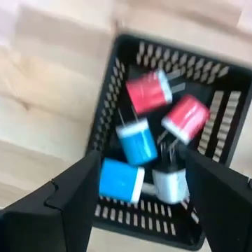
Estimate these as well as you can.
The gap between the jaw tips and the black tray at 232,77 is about 127 millimeters.
